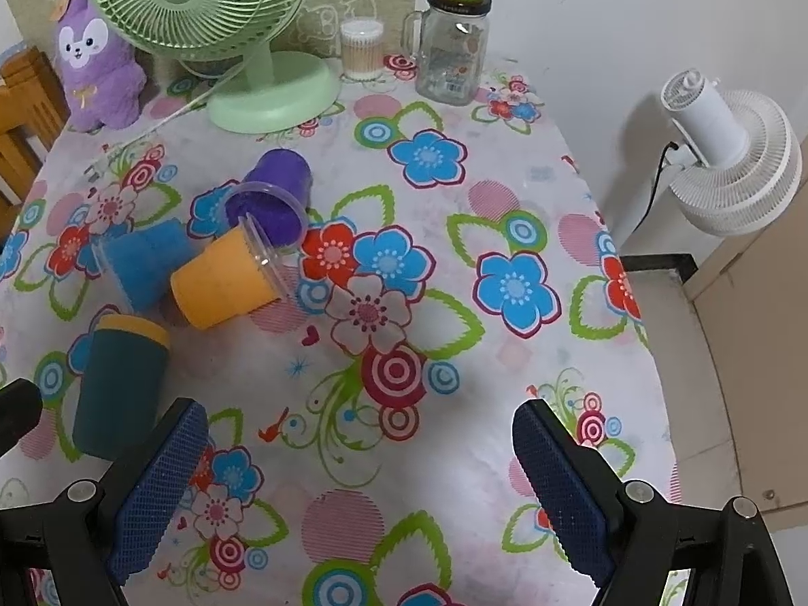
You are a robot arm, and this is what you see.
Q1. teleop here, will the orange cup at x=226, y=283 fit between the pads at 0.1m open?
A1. yes

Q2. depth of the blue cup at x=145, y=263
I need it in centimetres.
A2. around 31.7cm

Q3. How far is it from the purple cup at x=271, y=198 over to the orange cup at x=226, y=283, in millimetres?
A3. around 85mm

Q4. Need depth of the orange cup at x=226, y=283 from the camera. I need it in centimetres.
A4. around 30.1cm

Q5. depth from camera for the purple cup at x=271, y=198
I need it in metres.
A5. around 0.340m

